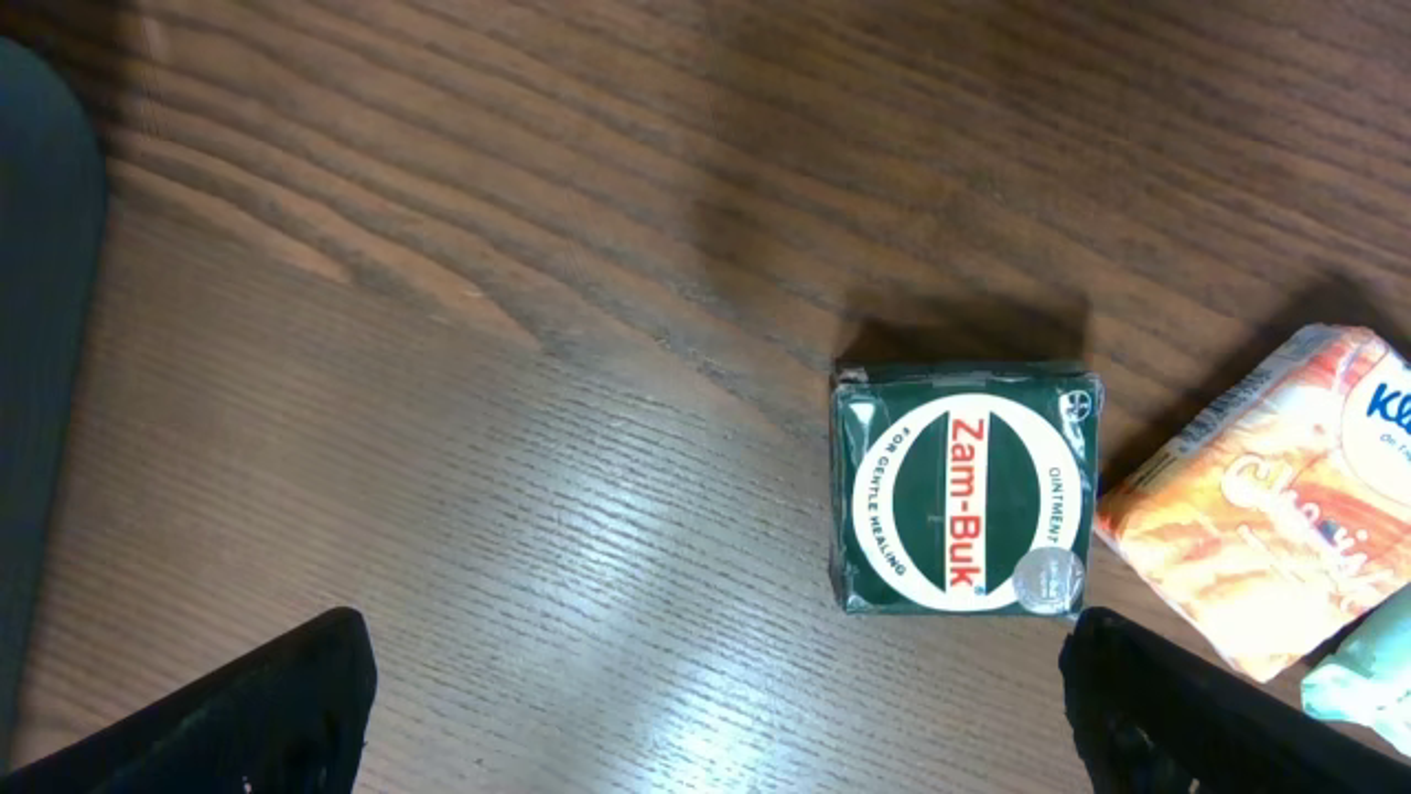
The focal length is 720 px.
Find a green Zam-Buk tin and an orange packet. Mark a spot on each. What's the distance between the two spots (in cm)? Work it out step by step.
Green Zam-Buk tin: pixel (962, 437), depth ≈ 17.2 cm
Orange packet: pixel (1257, 521), depth ≈ 16.6 cm
Difference across the image ≈ 7.1 cm
Depth difference = 17.2 − 16.6 = 0.6 cm
Straight-line distance = √(difference across the image² + depth difference²) = √(7.1² + 0.6²) = 7.1 cm
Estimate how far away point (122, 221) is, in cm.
21.3
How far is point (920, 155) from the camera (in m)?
0.18
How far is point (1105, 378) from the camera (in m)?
0.19
